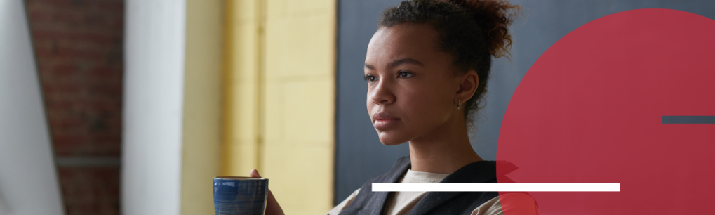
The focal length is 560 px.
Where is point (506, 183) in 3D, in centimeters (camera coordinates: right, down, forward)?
(23, 12, 86)

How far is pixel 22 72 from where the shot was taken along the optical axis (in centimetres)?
86

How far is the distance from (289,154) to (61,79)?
4.14 ft

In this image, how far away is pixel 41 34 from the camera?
8.69 feet

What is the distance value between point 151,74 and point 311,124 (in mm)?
918

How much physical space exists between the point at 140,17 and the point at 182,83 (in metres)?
0.51

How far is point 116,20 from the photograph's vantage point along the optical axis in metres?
2.83

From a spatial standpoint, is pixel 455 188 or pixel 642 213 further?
pixel 642 213

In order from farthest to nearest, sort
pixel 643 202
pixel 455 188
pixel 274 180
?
1. pixel 274 180
2. pixel 643 202
3. pixel 455 188

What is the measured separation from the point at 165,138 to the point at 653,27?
202 centimetres

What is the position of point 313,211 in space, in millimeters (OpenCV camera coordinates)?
(-165, 396, 2143)

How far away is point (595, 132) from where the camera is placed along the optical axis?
4.33 feet

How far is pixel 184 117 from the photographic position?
246 centimetres

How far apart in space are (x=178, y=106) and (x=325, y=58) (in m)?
0.76

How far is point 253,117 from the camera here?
2.39 m

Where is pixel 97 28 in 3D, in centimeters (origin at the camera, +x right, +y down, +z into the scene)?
(-127, -39, 278)

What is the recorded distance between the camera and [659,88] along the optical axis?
1199 millimetres

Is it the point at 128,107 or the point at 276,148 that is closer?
the point at 276,148

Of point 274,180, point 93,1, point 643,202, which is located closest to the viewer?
point 643,202

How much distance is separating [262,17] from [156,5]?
0.58m

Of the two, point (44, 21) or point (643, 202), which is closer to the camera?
point (643, 202)

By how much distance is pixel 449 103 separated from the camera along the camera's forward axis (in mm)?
907

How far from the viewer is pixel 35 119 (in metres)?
0.87
